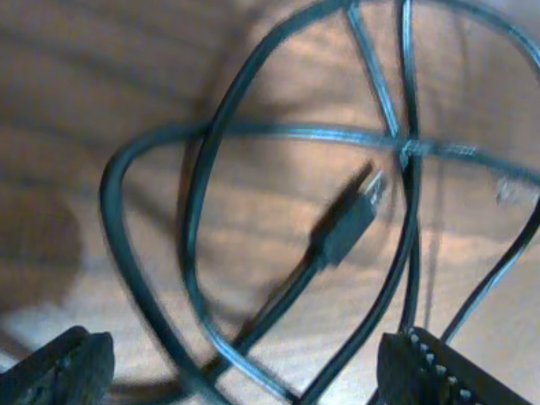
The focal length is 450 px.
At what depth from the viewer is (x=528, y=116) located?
0.272 metres

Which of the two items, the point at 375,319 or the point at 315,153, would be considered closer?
the point at 315,153

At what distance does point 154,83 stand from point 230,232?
5.0 cm

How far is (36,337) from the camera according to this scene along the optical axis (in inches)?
4.10

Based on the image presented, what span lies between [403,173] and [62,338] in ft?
0.502

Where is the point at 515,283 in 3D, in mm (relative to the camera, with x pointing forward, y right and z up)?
(300, 161, -53)

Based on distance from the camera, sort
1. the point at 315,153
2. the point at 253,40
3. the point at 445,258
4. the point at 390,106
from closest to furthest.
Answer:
the point at 253,40 < the point at 315,153 < the point at 390,106 < the point at 445,258

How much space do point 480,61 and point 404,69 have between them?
66 millimetres

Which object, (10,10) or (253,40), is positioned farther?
(253,40)

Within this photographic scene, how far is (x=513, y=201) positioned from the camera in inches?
10.88

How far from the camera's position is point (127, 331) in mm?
120

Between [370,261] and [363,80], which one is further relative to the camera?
[370,261]

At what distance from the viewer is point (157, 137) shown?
0.117 m

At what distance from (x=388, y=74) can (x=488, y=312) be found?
178 mm

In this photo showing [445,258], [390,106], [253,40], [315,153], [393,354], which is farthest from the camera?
[445,258]

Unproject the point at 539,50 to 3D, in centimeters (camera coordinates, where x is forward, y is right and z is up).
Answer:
(26.7, 15.8, 9.0)

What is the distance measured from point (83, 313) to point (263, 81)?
0.084m

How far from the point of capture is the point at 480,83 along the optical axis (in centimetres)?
22.7

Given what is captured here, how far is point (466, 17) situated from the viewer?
209 mm

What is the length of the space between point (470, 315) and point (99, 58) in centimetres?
24.2

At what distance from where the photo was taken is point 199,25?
4.71 inches

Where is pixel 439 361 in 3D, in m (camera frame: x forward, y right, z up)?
(0.078, 0.029, -0.027)

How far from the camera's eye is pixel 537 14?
0.849 feet
